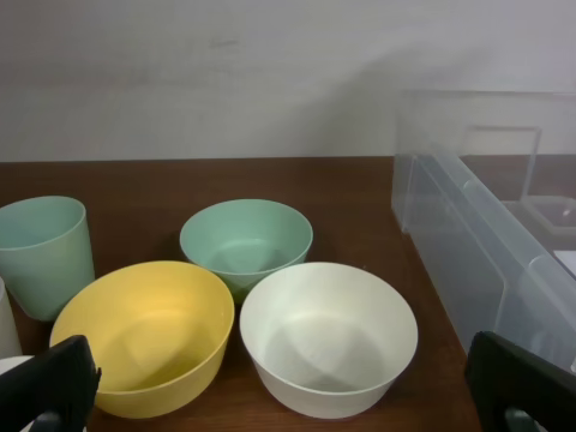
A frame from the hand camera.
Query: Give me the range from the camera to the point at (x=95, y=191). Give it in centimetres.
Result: approximately 52.3 cm
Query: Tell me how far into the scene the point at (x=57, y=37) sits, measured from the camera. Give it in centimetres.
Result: approximately 51.9 cm
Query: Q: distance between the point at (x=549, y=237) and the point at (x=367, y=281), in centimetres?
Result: approximately 26.9 cm
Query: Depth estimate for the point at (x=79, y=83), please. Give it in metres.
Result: approximately 0.550 m
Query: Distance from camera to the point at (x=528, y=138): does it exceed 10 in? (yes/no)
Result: yes
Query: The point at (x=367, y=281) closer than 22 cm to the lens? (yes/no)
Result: no
